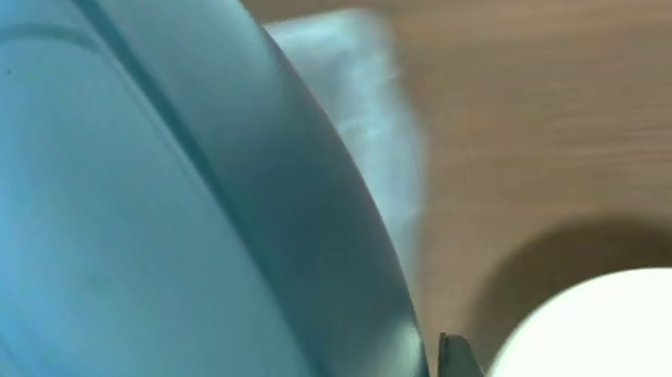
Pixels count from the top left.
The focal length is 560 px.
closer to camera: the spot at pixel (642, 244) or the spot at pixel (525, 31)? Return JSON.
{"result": "spot at pixel (642, 244)"}
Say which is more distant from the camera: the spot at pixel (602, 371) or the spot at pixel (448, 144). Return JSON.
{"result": "spot at pixel (448, 144)"}
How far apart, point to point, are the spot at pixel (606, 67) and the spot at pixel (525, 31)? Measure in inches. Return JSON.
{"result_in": 2.6}
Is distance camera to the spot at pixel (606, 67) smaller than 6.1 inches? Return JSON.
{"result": false}
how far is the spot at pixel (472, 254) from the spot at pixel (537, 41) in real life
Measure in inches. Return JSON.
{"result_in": 6.5}
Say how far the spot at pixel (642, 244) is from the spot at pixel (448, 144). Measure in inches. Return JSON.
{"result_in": 5.9}
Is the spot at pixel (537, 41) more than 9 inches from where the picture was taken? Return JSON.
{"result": true}
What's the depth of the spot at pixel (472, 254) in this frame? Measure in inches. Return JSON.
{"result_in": 15.2}
